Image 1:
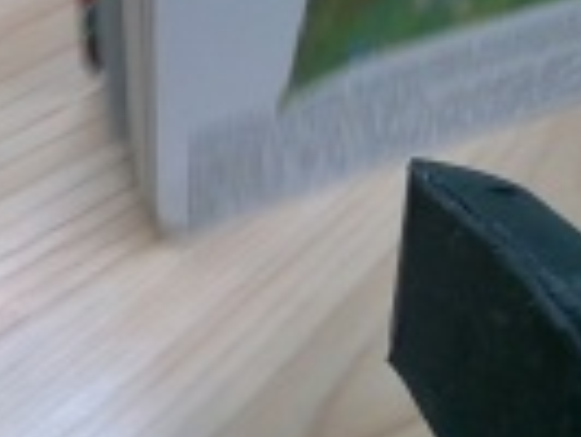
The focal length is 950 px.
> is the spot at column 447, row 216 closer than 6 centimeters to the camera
no
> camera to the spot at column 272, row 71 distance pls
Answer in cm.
15.7 centimeters
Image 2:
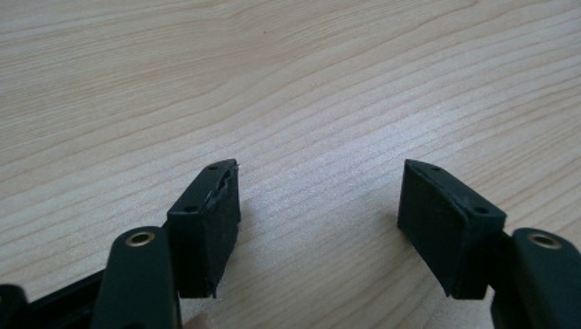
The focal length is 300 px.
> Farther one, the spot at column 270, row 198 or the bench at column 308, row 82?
the bench at column 308, row 82
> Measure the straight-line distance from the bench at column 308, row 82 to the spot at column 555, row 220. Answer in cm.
11.1 centimeters
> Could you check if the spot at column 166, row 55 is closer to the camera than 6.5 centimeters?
no
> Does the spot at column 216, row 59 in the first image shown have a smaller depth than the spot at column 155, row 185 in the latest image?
no
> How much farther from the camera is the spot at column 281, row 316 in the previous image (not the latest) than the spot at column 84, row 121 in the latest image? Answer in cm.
3.2 centimeters
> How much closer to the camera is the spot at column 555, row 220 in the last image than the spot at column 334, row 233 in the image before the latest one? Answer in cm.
6.8 centimeters
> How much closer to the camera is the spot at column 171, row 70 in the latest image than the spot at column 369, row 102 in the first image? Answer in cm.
2.8 centimeters
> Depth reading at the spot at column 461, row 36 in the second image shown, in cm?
15.9 centimeters
